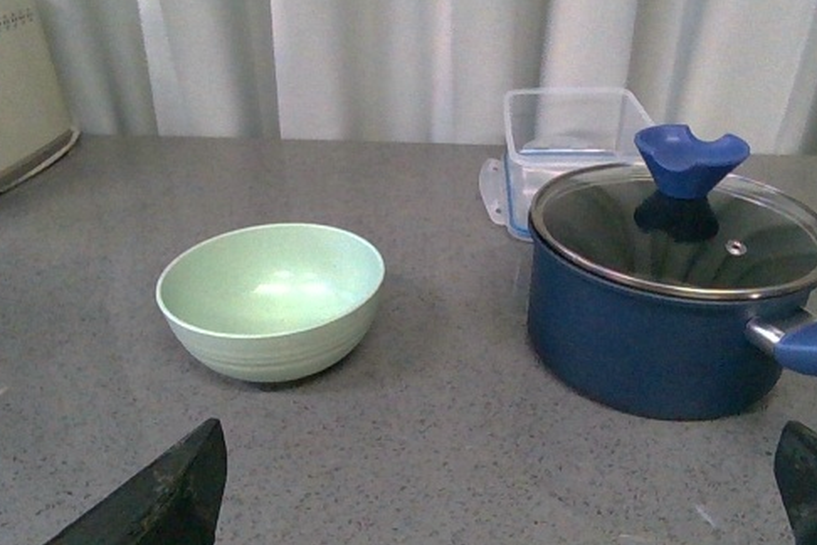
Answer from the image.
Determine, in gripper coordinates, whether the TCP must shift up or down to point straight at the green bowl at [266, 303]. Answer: down
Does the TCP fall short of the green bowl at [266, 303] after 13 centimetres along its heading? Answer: yes
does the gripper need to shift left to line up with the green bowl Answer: yes
